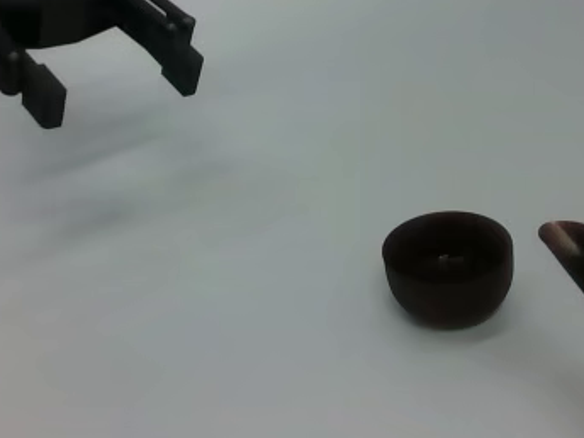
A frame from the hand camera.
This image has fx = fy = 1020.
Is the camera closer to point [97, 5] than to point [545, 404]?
nope
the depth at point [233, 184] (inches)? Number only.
20.7
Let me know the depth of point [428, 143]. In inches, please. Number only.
21.2
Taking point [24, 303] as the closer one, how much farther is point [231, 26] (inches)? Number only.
10.0
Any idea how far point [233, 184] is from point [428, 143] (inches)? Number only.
4.1
